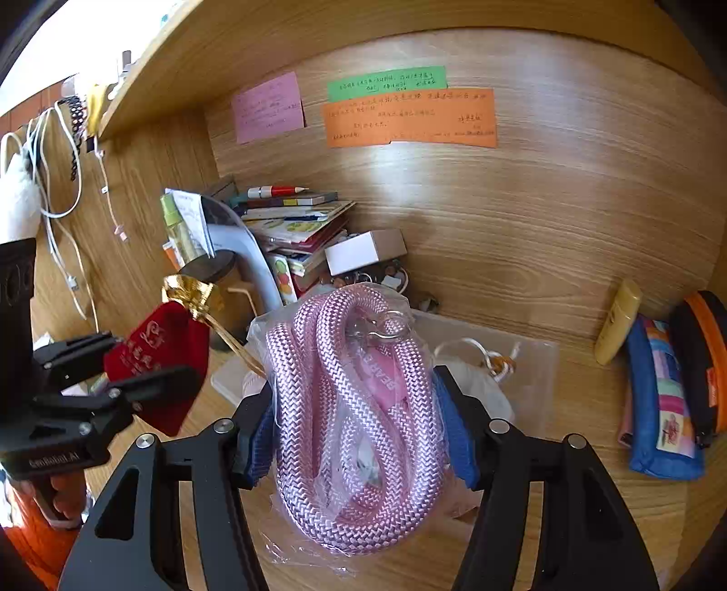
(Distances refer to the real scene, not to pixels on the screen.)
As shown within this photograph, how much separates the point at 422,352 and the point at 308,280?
0.820 feet

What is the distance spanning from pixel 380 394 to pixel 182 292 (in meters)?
0.127

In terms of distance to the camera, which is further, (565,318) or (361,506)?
(565,318)

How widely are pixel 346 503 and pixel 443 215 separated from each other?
11.90 inches

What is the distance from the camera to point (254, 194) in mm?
360

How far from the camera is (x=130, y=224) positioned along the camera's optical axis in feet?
1.059

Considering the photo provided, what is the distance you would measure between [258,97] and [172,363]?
1.273 ft

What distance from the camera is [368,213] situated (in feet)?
1.164

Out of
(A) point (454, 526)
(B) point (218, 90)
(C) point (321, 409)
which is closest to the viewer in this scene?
(C) point (321, 409)

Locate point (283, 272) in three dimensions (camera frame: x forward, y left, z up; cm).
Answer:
(32.6, 9.0, 3.5)

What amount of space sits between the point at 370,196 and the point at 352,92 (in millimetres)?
137

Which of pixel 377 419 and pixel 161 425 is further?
pixel 161 425

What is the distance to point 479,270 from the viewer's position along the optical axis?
0.318m

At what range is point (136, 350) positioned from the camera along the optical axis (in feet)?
0.378

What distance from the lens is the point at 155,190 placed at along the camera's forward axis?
34.6cm

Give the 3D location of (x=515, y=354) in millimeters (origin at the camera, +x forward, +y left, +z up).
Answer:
(213, -135, -45)

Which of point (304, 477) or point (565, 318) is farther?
point (565, 318)

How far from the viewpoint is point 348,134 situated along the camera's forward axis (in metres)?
0.300

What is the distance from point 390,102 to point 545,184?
0.612 ft

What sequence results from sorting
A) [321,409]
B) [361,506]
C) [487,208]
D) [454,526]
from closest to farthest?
[361,506] < [321,409] < [454,526] < [487,208]

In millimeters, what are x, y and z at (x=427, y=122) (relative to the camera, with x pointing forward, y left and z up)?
(248, -73, 190)

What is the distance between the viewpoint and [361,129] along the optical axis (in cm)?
28.8

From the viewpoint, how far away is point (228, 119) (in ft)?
1.179
